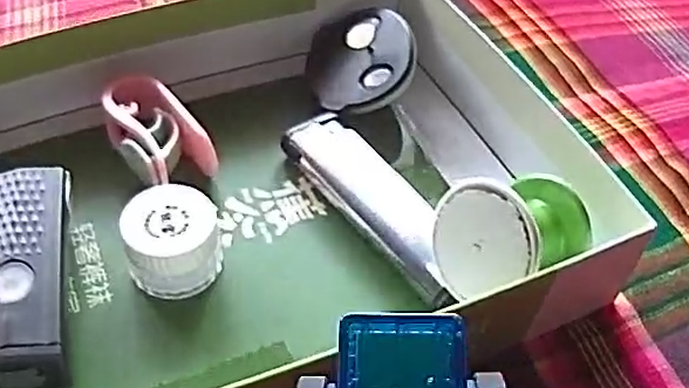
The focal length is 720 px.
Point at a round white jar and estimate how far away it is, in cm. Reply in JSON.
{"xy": [166, 240], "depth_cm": 18.4}
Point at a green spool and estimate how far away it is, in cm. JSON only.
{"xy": [512, 227], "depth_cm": 17.6}
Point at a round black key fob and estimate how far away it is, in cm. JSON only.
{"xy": [362, 59], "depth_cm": 25.0}
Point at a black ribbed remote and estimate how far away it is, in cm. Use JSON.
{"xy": [19, 280], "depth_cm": 16.5}
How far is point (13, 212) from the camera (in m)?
0.18
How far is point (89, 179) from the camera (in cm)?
22.0
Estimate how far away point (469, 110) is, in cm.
25.6
